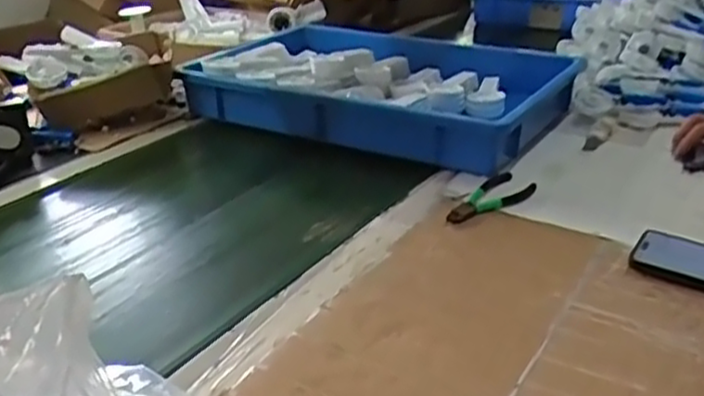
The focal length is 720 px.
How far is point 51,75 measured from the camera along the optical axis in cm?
111.9

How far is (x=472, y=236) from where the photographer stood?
772 mm

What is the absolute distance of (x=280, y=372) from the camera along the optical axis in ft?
1.909

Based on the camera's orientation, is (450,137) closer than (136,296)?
No

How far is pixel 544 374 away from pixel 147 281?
0.404m

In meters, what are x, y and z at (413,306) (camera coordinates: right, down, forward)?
(0.057, 0.101, 0.669)

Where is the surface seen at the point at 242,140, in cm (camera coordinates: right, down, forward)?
(-16.6, -8.7, 109.2)

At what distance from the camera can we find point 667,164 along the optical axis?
0.963 metres

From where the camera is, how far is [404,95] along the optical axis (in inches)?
42.79

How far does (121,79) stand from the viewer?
3.462 ft

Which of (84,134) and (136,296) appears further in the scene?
(84,134)

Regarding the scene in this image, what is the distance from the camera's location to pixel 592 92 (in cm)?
112.0

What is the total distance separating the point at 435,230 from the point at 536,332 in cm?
19.2

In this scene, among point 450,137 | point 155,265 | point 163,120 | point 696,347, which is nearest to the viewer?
point 696,347

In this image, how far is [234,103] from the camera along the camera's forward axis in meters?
1.069

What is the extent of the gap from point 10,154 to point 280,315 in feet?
1.665

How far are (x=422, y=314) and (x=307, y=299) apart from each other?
4.32 inches

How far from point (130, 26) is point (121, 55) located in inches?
11.76

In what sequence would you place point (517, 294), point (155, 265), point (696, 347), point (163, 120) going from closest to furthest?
point (696, 347)
point (517, 294)
point (155, 265)
point (163, 120)

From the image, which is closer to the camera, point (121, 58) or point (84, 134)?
point (84, 134)

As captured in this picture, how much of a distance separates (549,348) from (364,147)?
1.469 feet

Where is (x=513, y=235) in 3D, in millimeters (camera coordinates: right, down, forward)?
(180, 41, 801)

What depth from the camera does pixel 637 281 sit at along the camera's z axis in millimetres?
704
